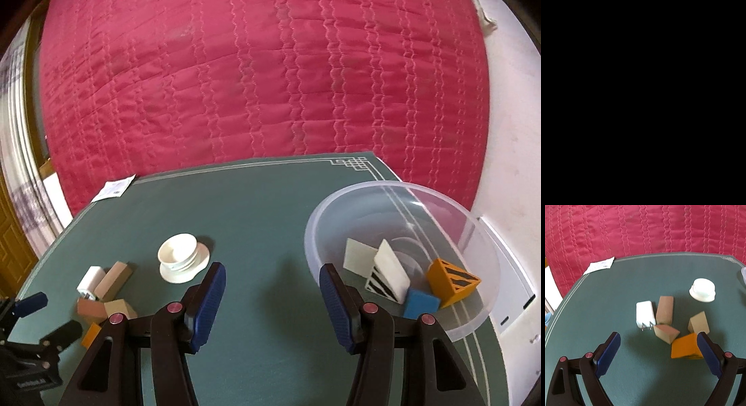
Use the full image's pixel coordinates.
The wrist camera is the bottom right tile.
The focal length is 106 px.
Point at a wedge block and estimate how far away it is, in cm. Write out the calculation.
Position in the image: (666, 333)
Edges: (654, 325), (675, 338)
Apparent span = sqrt((675 - 654)^2 + (338 - 325)^2) = 25 px
Actual span ≈ 3.5 cm
Depth = focal length * actual span / apparent span = 106 * 3.5 / 25 = 14.8 cm
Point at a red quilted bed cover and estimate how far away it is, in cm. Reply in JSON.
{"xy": [641, 216], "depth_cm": 35.2}
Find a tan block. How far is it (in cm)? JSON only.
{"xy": [699, 322], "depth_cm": 15.4}
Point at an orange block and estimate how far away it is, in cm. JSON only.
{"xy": [684, 348], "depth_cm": 12.8}
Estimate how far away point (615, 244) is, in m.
0.422
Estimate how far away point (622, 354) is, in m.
0.141
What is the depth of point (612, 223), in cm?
35.4
